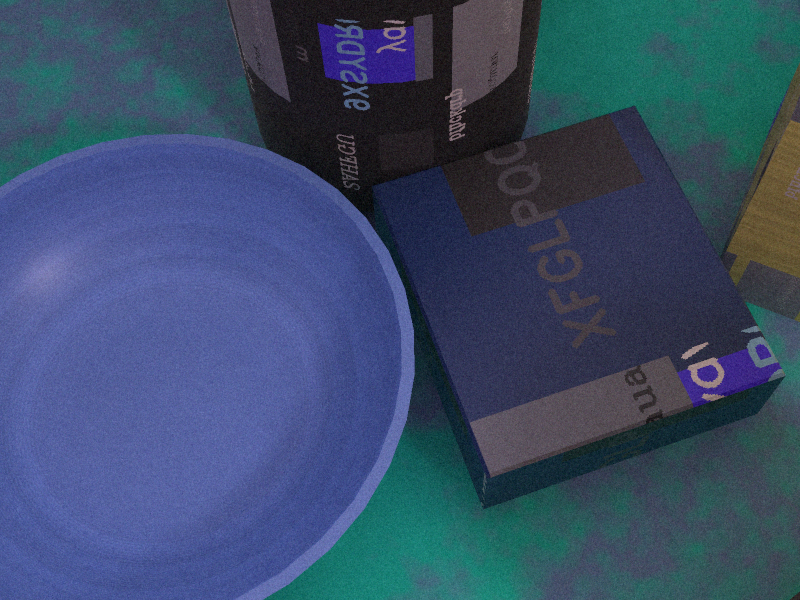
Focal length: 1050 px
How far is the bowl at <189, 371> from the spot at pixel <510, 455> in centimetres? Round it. 9cm
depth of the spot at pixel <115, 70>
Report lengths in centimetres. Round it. 33cm
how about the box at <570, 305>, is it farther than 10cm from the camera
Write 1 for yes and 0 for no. 1
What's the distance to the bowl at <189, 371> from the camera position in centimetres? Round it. 28cm
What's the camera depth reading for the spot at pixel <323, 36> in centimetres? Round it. 23cm
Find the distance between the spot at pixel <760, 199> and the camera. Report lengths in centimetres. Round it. 24cm
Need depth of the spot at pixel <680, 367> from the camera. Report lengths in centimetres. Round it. 25cm
